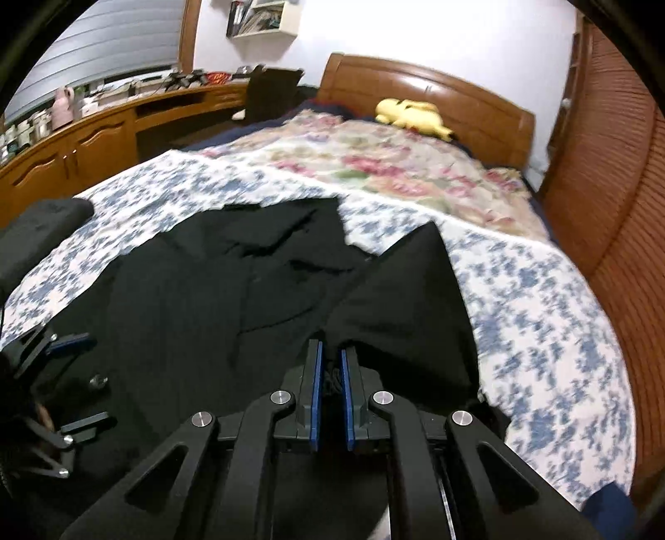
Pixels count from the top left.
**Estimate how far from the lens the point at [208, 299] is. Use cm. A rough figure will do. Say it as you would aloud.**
twenty-nine centimetres

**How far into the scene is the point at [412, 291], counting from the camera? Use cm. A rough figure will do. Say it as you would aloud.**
thirteen centimetres

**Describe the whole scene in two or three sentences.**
A bedroom is seen from behind a dark gripper that is over a black garment spread on a bed. The bed has a blue and white floral cover, a pink and green floral layer further back, and a wooden headboard with a yellow plush toy near it. Wooden cabinets with assorted items on top stand to the left, and tall reddish-brown slatted panels are on the right.

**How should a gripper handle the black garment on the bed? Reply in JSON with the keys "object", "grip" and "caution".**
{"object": "black garment", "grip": "pinch a fold of the cloth firmly and lift slowly", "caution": "avoid dragging the bedding along with it or pulling hard enough to stretch the cloth"}

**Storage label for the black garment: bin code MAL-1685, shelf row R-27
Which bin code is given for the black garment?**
Bin code MAL-1685

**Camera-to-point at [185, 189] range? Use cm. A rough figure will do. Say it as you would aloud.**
fifty-one centimetres

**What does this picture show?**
A two-jawed gripper is at a black garment laid out on a bed with floral bedding in a bedroom with wooden furniture.

